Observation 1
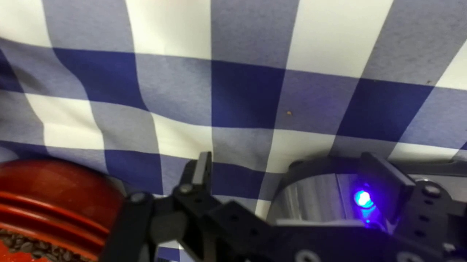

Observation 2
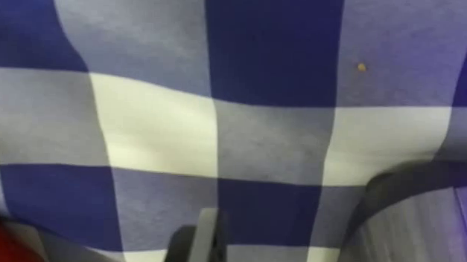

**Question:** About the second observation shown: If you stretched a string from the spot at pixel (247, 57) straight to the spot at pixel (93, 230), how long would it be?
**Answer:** 109 mm

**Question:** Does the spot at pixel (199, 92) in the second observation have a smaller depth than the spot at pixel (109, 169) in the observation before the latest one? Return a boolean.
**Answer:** True

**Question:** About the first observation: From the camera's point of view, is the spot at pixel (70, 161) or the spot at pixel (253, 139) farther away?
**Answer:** The spot at pixel (70, 161)

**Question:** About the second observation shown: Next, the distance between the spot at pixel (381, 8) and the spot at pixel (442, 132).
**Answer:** 53 mm

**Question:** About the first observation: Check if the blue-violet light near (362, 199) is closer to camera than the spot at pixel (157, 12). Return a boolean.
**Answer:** False

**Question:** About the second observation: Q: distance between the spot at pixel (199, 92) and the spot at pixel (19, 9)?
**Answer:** 54 mm

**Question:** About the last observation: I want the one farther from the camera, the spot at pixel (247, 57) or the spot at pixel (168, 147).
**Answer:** The spot at pixel (168, 147)

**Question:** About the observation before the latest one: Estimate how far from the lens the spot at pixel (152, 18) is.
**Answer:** 126 mm

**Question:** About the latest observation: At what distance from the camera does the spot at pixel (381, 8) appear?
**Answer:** 151 mm

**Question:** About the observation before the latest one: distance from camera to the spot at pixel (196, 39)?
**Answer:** 131 mm

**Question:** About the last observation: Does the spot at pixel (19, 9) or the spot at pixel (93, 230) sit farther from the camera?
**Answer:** The spot at pixel (93, 230)

